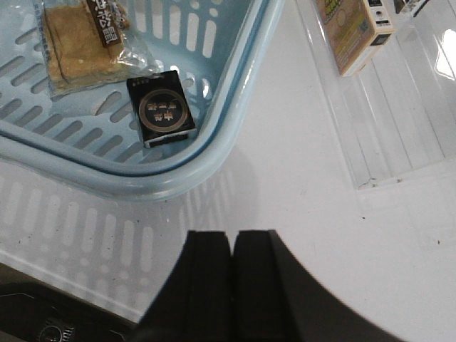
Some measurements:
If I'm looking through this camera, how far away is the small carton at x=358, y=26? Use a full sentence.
Seen from the camera, the small carton at x=358, y=26 lies at a depth of 389 millimeters.
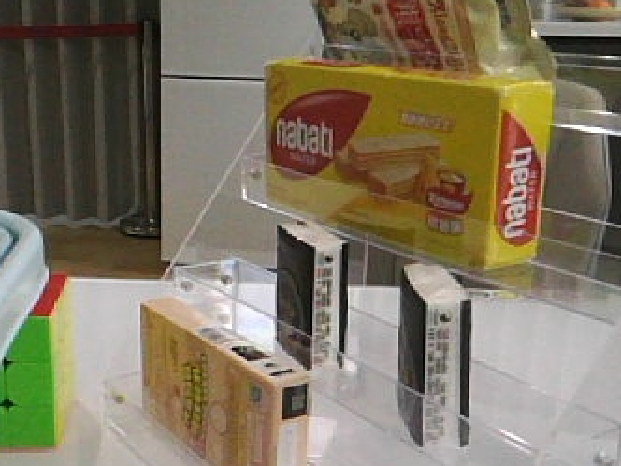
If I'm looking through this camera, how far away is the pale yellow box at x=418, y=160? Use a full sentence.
Seen from the camera, the pale yellow box at x=418, y=160 lies at a depth of 487 millimeters.
